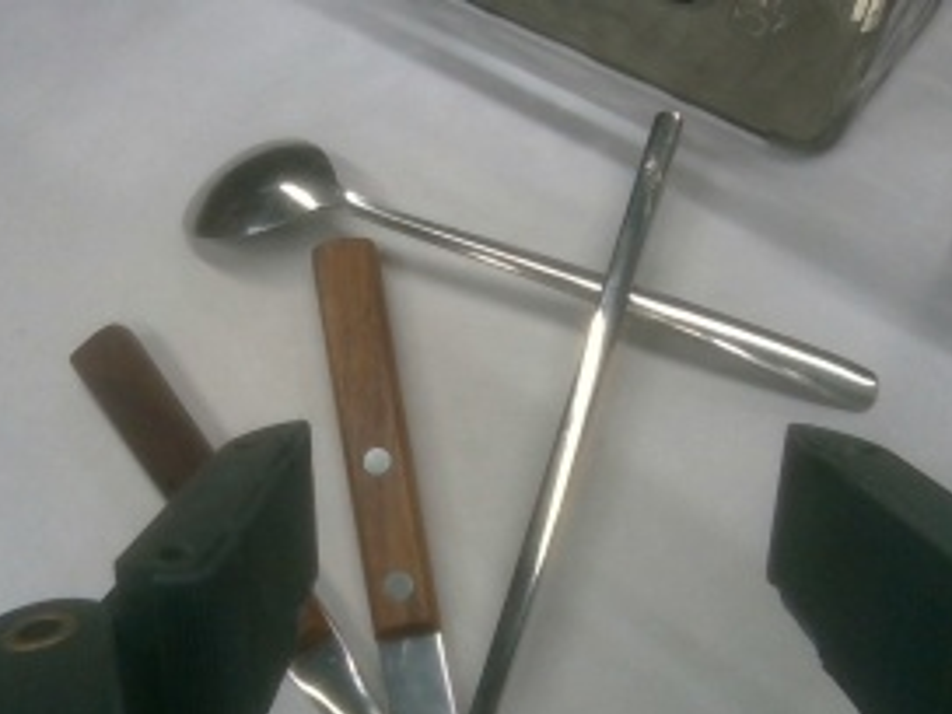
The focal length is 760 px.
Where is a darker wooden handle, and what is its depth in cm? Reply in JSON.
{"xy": [348, 278], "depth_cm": 18.3}
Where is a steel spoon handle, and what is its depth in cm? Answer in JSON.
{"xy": [813, 369], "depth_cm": 16.7}
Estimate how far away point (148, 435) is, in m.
0.18
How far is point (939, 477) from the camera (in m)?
0.16
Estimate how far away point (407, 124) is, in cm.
21.3
